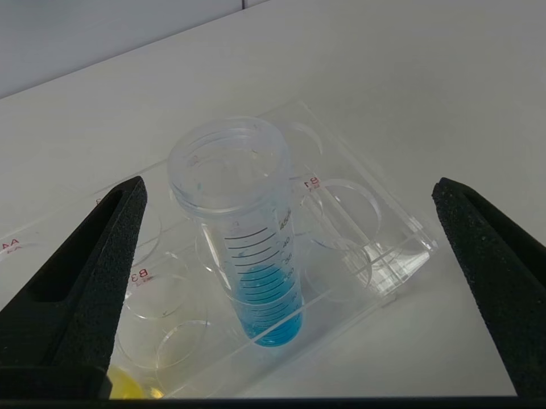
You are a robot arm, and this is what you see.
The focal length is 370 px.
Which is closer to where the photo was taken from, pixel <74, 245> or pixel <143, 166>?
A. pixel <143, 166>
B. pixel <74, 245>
B
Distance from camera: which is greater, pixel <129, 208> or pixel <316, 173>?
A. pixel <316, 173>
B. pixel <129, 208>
A
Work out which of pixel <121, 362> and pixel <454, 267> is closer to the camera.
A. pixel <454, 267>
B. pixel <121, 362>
B
